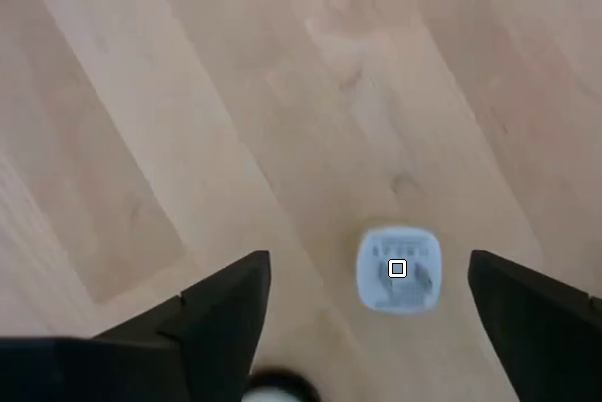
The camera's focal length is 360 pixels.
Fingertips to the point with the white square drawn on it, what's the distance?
1.5 in
